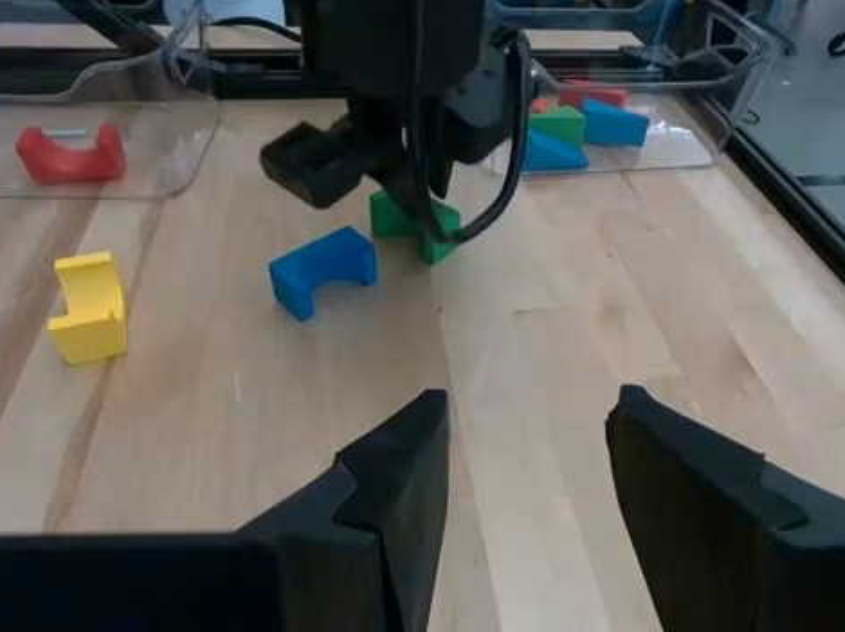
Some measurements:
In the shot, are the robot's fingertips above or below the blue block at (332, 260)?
In the shot, the robot's fingertips are below the blue block at (332, 260).

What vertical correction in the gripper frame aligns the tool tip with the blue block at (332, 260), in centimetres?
Go 4.6 centimetres down.

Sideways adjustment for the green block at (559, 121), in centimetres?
5.9 centimetres right, approximately.

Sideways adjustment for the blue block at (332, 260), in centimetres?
10.4 centimetres left, approximately.

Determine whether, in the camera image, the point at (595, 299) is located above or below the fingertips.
In the camera image, the point at (595, 299) is above the fingertips.

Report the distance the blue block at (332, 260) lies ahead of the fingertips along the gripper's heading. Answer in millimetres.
264 millimetres ahead.

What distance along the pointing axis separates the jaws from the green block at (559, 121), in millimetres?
Approximately 435 millimetres.

